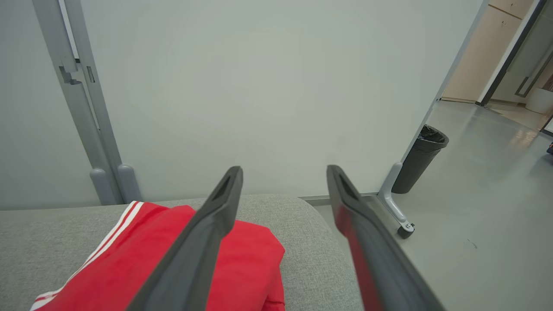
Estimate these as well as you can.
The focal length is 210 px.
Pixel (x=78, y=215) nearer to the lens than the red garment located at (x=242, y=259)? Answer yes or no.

no

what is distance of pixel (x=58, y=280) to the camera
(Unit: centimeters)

19.6 centimeters

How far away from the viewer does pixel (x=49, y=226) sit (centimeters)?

24.2 centimeters

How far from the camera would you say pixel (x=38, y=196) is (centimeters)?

52.3 centimeters

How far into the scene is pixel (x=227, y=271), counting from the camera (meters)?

0.203 meters

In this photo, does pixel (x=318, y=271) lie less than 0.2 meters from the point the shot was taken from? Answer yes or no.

no

